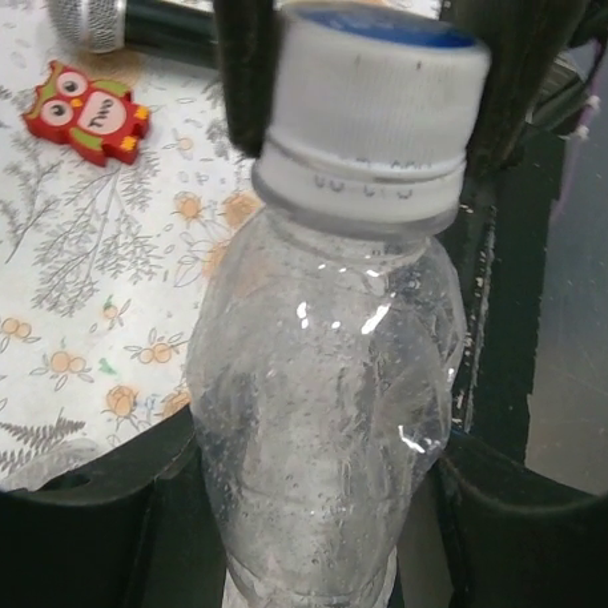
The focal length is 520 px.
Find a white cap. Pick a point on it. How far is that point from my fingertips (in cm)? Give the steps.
Where the fingertips would meet: pixel (314, 387), depth ≈ 14.9 cm
White cap: pixel (378, 92), depth ≈ 6.1 cm
Forward = object depth − fingertip depth = 6.1 − 14.9 = -8.8 cm
Right of the fingertips ≈ 0.8 cm
Down from the fingertips ≈ -4.5 cm
Total distance = √(forward² + right² + down²) = √((-8.8)² + 0.8² + (-4.5)²) = 9.9 cm
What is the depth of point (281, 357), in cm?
7.6
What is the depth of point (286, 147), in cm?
6.7
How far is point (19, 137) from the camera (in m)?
0.340
